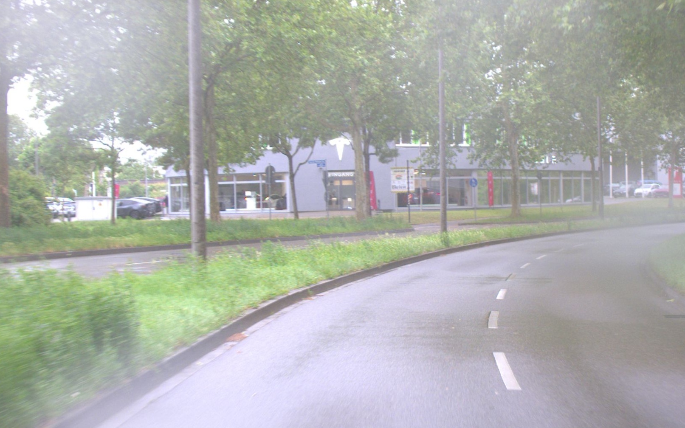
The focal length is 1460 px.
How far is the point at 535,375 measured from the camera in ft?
44.8

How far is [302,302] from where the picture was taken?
2198 centimetres

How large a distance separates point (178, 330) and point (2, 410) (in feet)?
18.9

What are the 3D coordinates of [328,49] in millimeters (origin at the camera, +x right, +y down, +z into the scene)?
(-489, -5940, 52771)

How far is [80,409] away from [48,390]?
1.76ft

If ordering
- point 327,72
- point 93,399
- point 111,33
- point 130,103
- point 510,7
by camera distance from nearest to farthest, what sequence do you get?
point 93,399, point 510,7, point 111,33, point 130,103, point 327,72

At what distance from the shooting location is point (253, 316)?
18.2 meters

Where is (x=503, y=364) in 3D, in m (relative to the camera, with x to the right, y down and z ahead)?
(1.61, 1.50, 14.54)

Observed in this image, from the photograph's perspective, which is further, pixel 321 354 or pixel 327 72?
pixel 327 72

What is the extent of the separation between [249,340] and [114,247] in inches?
1056

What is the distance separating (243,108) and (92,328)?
46.0 metres

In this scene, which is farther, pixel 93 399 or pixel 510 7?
pixel 510 7

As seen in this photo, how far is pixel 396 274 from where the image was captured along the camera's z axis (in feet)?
109

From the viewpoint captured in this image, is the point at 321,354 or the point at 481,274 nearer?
the point at 321,354

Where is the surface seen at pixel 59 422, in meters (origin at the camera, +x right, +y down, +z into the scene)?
(-1.77, 1.30, 9.12)

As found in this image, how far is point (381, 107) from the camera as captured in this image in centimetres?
7386

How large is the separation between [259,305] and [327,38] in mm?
33953

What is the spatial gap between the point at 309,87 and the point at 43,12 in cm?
2082

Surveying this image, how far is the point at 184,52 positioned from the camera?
1728 inches

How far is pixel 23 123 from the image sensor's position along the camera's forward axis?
4151 cm

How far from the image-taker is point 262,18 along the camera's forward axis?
167ft

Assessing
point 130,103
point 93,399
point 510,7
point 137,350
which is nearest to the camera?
point 93,399

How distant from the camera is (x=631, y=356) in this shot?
15555 mm
